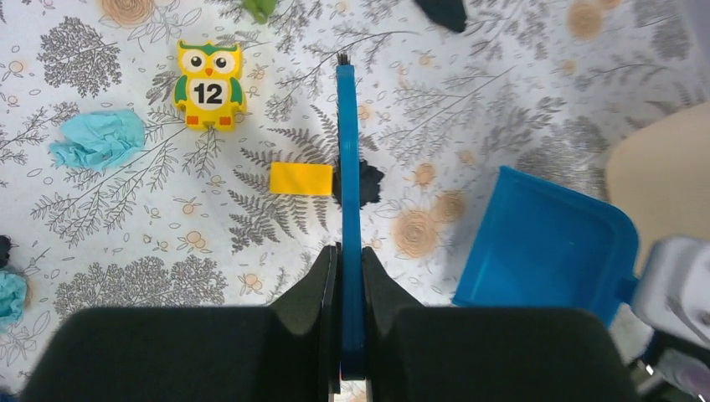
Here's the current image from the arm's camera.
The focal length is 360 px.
> If a detector's box for the yellow block at (x=302, y=179) landed squarely on the light cyan wad at (x=99, y=138), is the box displaced to the right or left of where it belongs? Format: JSON
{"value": "left"}
> To check whether a tray fits between them, you run a ruler from the dark paper wad at (x=370, y=182) toward the light cyan wad at (x=99, y=138). Which way in the picture does it point, left or right? Format: JSON
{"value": "left"}
